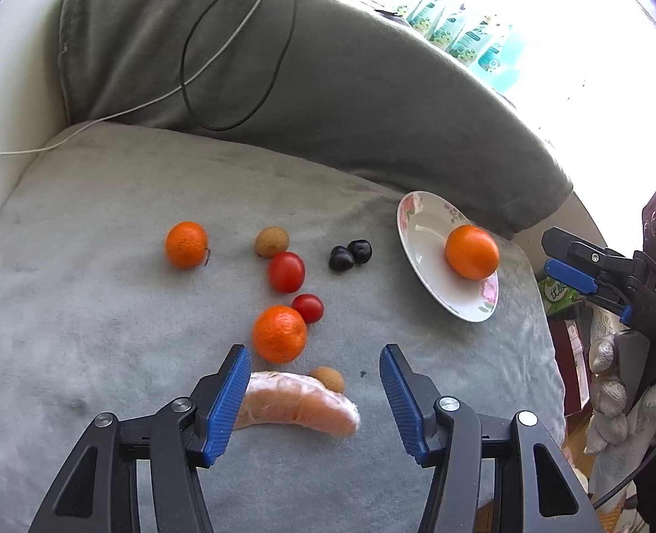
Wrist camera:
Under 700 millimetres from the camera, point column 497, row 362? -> Yep.
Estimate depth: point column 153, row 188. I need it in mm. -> Along the camera's viewing axis, point column 153, row 188 is 220 millimetres out.
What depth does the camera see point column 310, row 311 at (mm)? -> Point column 310, row 311 sits 215 millimetres from the camera.
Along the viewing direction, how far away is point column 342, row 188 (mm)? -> The z-distance from the camera to point column 342, row 188 is 324 millimetres.
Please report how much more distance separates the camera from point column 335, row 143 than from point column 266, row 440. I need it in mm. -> How much farther point column 335, row 143 is than point column 266, row 440 from the camera: 169 millimetres.
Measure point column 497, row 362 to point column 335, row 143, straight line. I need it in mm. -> The distance of point column 497, row 362 from point column 335, row 143 is about 354 millimetres.
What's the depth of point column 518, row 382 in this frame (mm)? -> Along the camera's viewing axis, point column 518, row 382 is 305 millimetres out.
